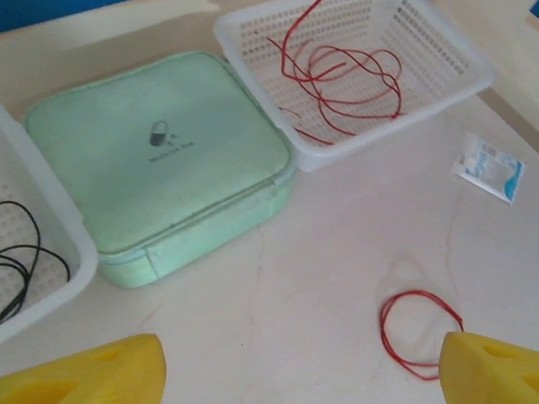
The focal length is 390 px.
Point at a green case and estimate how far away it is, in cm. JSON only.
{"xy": [165, 159], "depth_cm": 42.9}
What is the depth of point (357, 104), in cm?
62.8
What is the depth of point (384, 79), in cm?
66.7
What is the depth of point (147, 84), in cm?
47.7
